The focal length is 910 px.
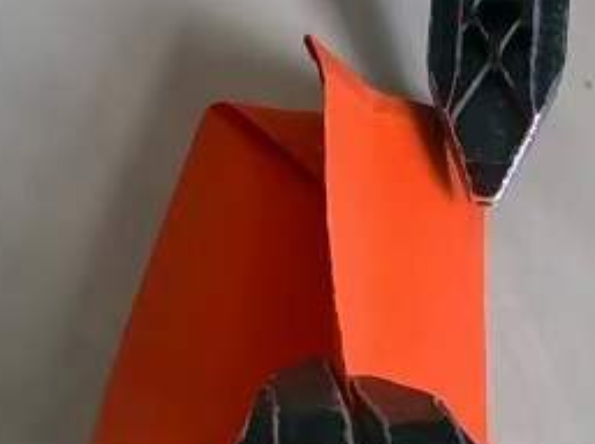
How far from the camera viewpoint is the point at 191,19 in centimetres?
15.1

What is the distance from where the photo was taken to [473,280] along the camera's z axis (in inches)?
6.99

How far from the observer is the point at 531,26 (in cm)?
18.2

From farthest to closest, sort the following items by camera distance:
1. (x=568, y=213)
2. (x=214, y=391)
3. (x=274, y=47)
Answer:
(x=568, y=213) → (x=274, y=47) → (x=214, y=391)

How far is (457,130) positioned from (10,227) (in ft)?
0.35

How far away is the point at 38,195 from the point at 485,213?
114mm

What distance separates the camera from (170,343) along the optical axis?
4.47 inches

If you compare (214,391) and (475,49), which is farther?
(475,49)

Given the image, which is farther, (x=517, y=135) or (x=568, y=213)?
(x=568, y=213)

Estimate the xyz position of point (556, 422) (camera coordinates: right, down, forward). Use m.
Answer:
(0.053, 0.041, 0.184)

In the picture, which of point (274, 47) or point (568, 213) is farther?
point (568, 213)

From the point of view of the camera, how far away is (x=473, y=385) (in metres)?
0.16

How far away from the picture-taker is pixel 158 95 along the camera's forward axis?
13.5cm

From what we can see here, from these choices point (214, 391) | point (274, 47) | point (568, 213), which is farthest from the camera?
point (568, 213)

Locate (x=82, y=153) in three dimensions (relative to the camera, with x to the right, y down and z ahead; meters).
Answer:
(-0.028, -0.009, 0.118)

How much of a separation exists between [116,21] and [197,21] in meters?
0.02

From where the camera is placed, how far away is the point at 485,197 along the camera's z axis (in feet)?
0.62

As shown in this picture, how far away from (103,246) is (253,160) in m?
0.04

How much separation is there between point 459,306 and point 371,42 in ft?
0.21

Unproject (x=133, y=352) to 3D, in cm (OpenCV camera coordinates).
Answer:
(-2.0, 1.6, 10.9)

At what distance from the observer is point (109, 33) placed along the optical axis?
0.438 feet

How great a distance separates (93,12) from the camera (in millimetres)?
133
